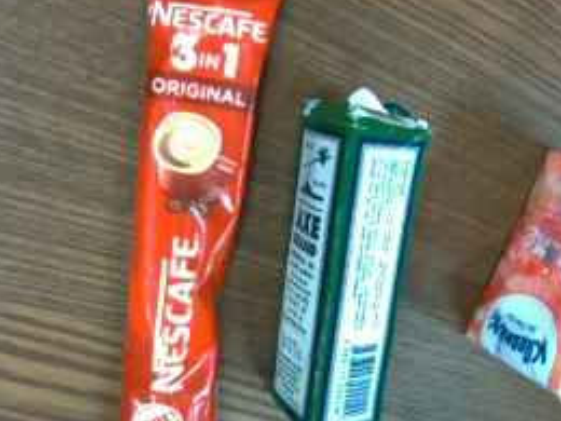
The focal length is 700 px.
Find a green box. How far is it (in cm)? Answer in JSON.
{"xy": [363, 145], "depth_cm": 18.2}
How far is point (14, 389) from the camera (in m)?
0.21
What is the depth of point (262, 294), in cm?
22.6
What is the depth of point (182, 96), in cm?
18.7
